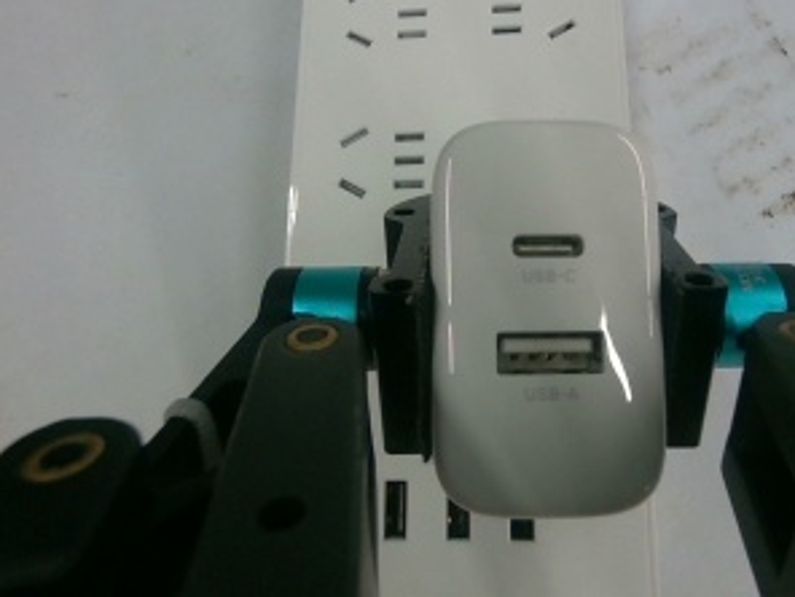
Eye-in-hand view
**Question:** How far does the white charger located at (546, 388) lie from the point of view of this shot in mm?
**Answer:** 86

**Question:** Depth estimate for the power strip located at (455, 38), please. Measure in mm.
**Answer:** 154

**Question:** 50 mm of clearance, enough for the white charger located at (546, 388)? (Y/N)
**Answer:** Y

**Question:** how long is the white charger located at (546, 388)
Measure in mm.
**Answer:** 61

